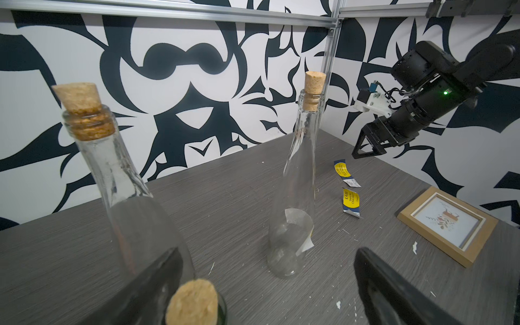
[request] move needed by the fingertips to reach the smaller corked bottle at column 194, row 302, gripper frame
Report lengths in millimetres. Roughly is fine. Format: JSON Count right and up and forward as positive.
[reply] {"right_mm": -34, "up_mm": -10, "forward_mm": -14}
